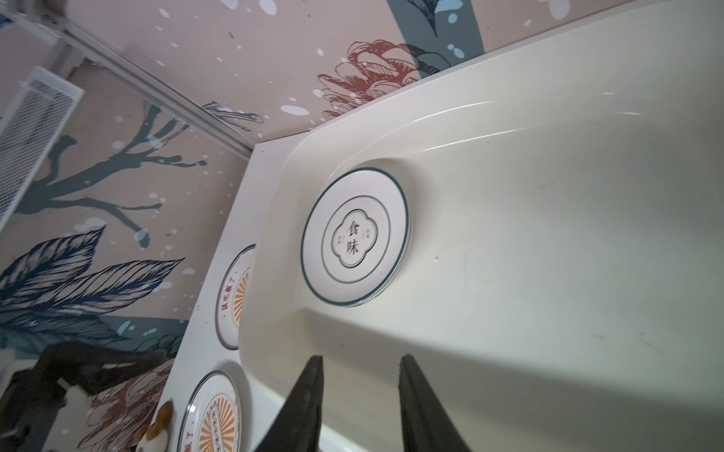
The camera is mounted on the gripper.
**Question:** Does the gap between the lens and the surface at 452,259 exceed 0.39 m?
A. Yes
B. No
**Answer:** B. No

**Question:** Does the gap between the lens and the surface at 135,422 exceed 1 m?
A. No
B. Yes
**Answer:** A. No

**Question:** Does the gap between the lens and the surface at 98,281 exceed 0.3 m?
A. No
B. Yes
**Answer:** B. Yes

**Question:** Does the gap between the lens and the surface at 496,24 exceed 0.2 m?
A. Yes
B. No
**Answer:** A. Yes

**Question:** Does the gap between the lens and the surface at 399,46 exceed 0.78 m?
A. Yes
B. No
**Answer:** B. No

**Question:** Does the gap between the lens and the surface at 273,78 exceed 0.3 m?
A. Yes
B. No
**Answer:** A. Yes

